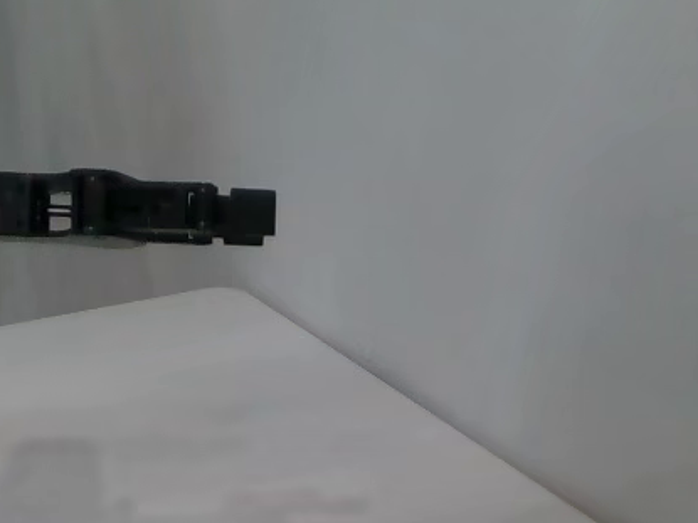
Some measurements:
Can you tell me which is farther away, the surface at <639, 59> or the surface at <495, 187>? the surface at <495, 187>
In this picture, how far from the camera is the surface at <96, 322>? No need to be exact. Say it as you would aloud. eighty-two centimetres
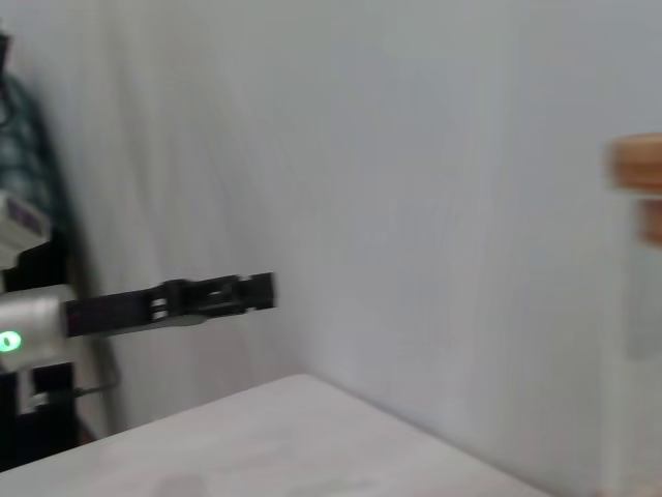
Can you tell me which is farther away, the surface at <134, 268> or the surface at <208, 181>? the surface at <134, 268>
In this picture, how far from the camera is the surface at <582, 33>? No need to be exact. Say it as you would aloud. forty-six centimetres
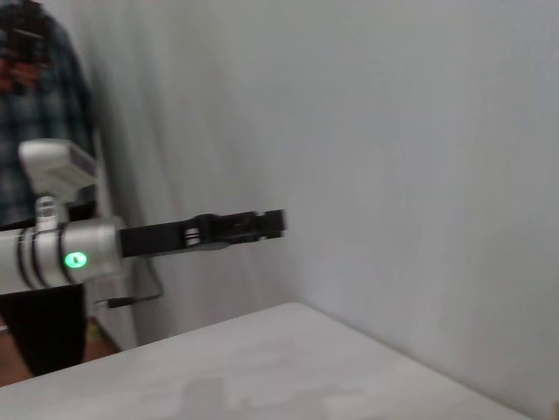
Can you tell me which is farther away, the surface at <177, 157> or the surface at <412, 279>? the surface at <177, 157>
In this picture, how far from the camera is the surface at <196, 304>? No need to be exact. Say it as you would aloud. one hundred thirty-four centimetres
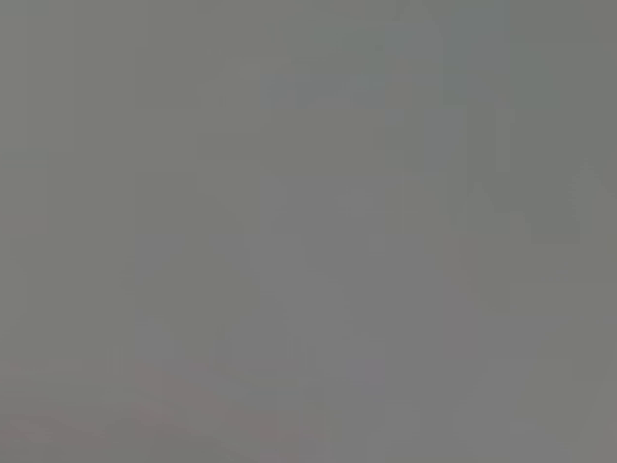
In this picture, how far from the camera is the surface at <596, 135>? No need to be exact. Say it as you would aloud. thirty-eight centimetres
